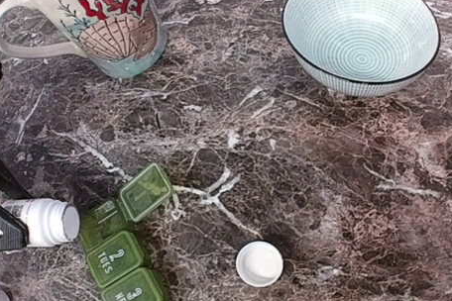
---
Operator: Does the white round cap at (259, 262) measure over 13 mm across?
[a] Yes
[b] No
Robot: a
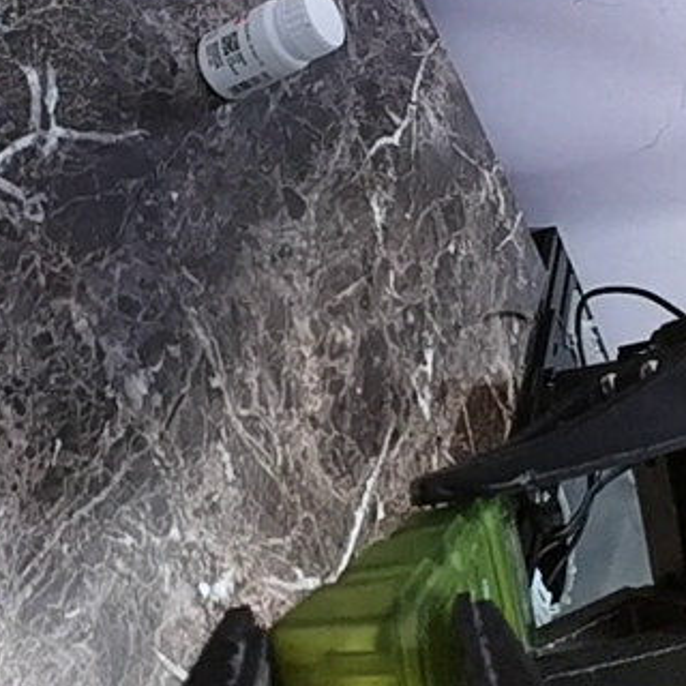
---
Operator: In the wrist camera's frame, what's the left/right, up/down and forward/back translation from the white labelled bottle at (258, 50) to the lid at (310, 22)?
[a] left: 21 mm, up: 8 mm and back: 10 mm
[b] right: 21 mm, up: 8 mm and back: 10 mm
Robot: b
